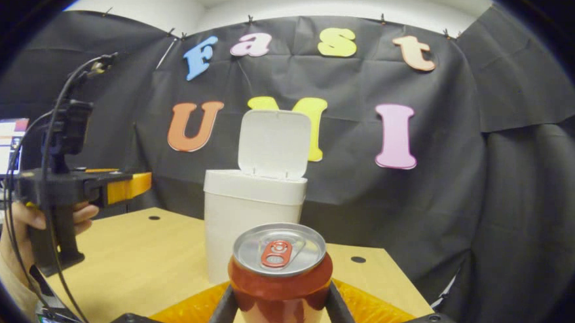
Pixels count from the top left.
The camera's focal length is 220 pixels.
Question: the spot at pixel x=196, y=101 further than 680 mm from cam
Answer: Yes.

Question: From the camera, how far is the pop can located at x=280, y=298? Answer in mm.
Answer: I'd estimate 87 mm.

Question: Find the depth of the spot at pixel x=357, y=199. Answer in mm.
Answer: Depth: 763 mm.

Question: Which one's nearer, the spot at pixel x=163, y=287 or the spot at pixel x=359, y=215?
Answer: It's the spot at pixel x=163, y=287.

Question: Along the viewing direction, how far away is the spot at pixel x=433, y=179? Answer in mm.
Answer: I'd say 688 mm.

Question: What distance separates the spot at pixel x=415, y=245 from the camera? Answer in mm.
Answer: Roughly 679 mm.

Question: Roughly how far is the pop can located at x=280, y=298 from the spot at pixel x=163, y=287 in the actual scene? Answer in mm.
Answer: That's roughly 442 mm.

Question: Looking at this photo, what's the depth of the spot at pixel x=357, y=260? Answer in mm.
Answer: 610 mm, roughly.

